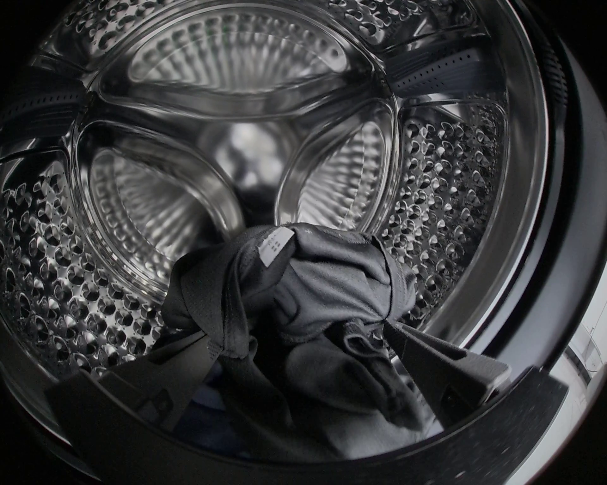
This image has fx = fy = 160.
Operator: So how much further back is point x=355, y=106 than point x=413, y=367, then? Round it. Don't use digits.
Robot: five inches
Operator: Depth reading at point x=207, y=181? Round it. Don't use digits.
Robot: six inches
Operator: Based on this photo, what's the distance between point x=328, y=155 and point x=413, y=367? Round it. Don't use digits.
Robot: nine inches
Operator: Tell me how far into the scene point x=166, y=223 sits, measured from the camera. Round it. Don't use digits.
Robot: six inches
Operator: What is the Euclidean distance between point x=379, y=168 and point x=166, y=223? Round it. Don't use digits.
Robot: thirteen inches
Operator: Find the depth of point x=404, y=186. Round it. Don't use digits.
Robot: ten inches
